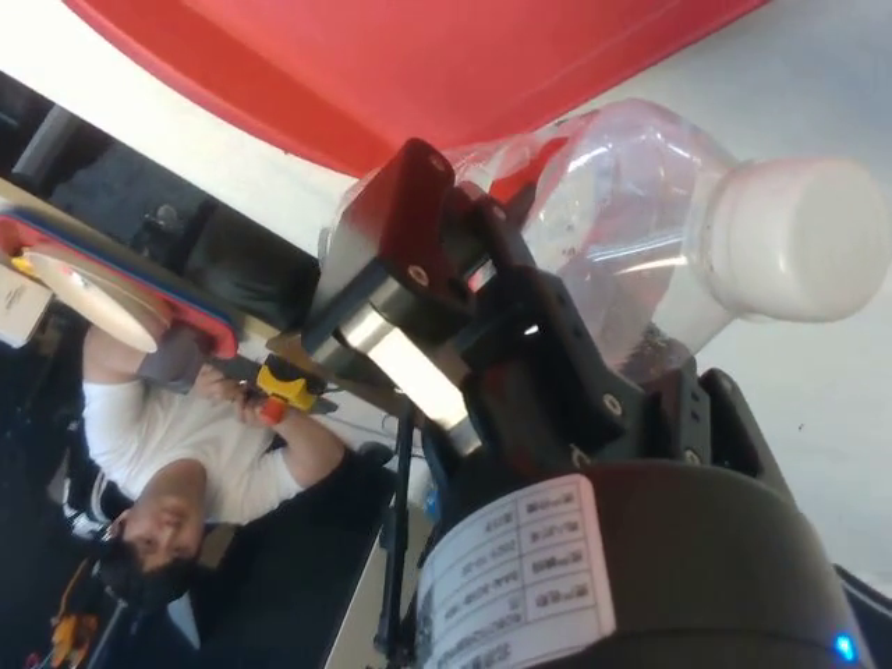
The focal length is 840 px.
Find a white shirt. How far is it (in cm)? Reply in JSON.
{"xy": [144, 428], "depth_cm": 182.3}
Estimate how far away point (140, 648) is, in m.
3.552
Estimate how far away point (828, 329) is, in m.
0.467
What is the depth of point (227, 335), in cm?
124.9
